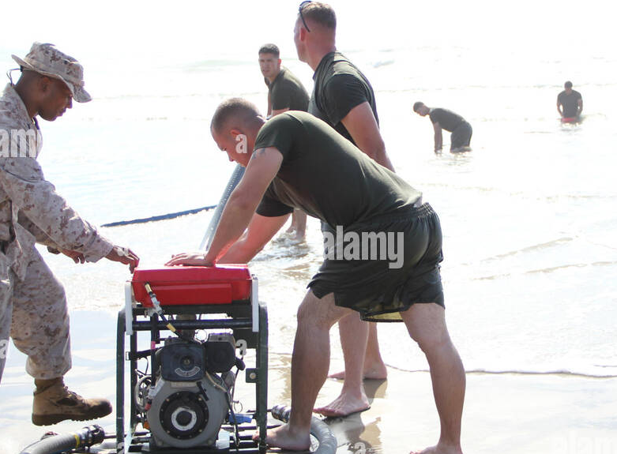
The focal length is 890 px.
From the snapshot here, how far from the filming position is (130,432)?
3522mm

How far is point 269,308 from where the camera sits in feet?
21.4

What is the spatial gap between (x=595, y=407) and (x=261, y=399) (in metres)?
1.95

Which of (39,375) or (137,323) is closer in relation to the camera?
(137,323)

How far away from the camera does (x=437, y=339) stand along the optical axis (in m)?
3.69

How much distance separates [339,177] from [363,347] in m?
1.31

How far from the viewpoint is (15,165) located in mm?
3739

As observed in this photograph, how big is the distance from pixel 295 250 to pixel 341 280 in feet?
16.0

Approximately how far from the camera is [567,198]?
1059cm

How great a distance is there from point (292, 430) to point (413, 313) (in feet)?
2.34

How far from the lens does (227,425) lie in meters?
3.86

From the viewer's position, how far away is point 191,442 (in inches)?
136

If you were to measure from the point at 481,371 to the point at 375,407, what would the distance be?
0.82 meters

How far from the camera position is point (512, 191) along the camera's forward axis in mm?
11448

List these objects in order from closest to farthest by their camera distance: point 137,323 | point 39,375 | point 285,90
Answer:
point 137,323, point 39,375, point 285,90

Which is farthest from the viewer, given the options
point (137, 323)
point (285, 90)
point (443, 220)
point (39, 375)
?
point (443, 220)

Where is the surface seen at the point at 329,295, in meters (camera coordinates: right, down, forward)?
(0.09, 0.29, 3.73)

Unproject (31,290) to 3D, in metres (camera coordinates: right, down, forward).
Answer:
(-1.26, 0.29, 4.11)

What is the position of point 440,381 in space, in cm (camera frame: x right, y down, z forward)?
(56, 66, 371)

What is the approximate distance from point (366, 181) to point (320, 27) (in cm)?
141

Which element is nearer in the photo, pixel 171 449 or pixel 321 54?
pixel 171 449

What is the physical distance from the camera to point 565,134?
1830 cm
